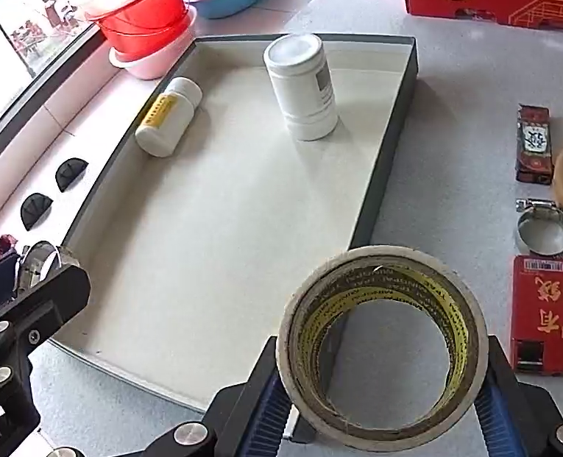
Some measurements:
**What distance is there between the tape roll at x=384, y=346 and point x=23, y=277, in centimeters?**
18.7cm

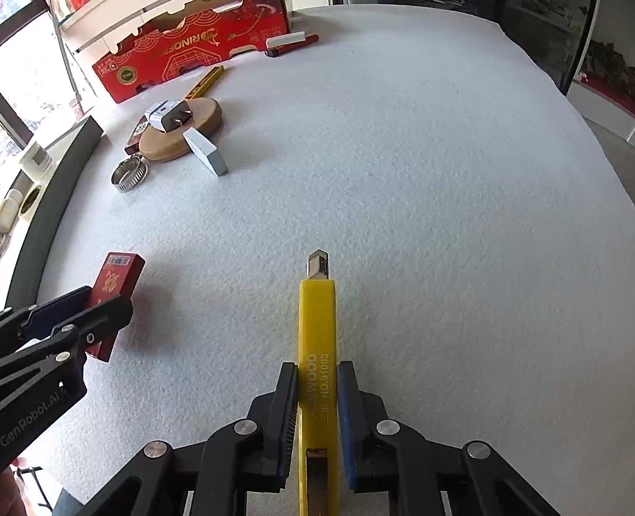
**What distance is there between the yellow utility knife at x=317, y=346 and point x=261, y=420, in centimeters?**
4.1cm

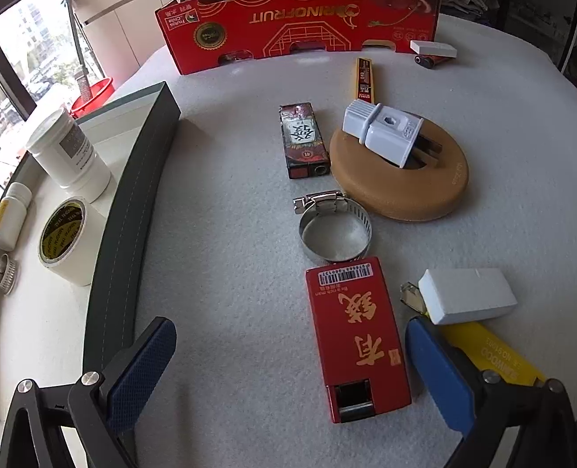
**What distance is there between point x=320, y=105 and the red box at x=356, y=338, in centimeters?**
16.6cm

